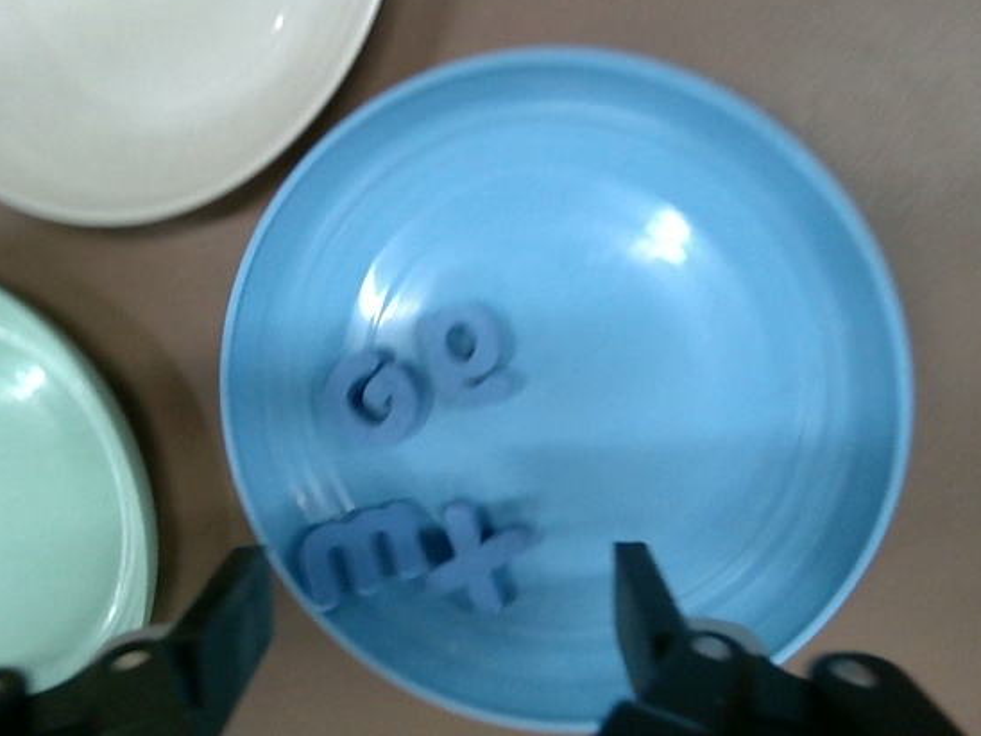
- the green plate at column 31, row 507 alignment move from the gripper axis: Left by 160 millimeters, then down by 26 millimeters
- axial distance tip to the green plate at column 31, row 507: 95 millimeters
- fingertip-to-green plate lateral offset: Left by 160 millimeters
